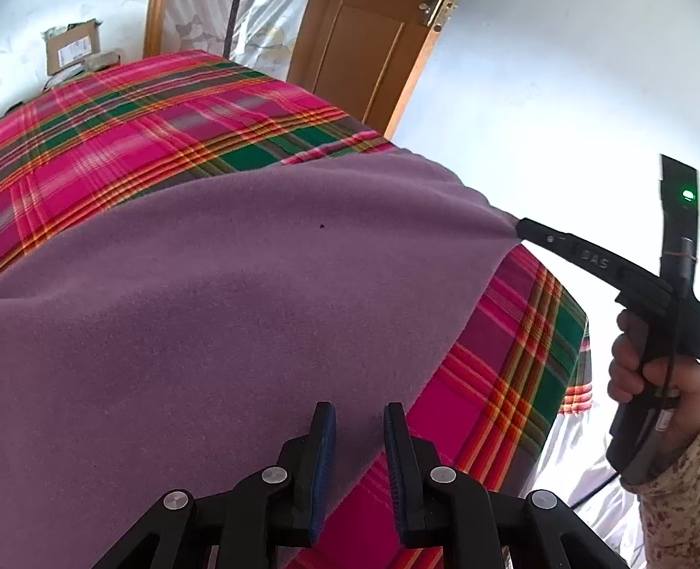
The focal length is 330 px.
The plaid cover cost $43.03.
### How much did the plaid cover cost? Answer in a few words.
It cost $43.03.

### Say the depth of point x=487, y=120. (Unit: m) Format: JSON
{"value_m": 1.029}

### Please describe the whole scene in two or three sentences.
A soft purple cloth is spread over a bright plaid cover, and a hand on the right holds a black gripper device that pinches the cloth's edge. Another pair of black gripper jaws reaches in from the bottom of the view. A brown door, a pale wall and a small cardboard box are in the background.

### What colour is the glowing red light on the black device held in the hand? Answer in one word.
Green

### Quick one: depth of point x=328, y=553? (Unit: m) Format: JSON
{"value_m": 0.095}

### Work out how far point x=360, y=406 is from the camera's viewpoint. (Unit: m) Format: JSON
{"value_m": 0.131}

### What is the distance between the camera and the purple fleece garment at x=194, y=301? (Unit: m) Format: JSON
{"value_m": 0.135}

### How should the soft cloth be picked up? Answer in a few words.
Pinch an edge and lift gently.

